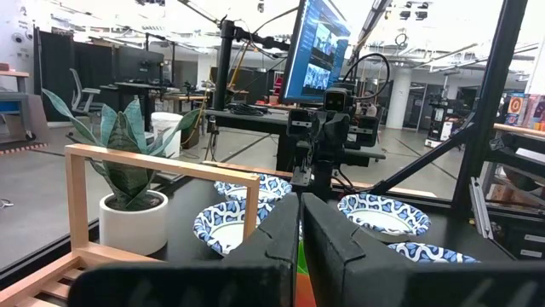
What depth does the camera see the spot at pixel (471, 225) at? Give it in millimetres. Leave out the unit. 657
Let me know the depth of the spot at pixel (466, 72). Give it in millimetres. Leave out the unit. 4647
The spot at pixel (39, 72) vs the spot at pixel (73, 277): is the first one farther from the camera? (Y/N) Y
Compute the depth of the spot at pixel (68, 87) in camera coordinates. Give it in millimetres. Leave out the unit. 4966
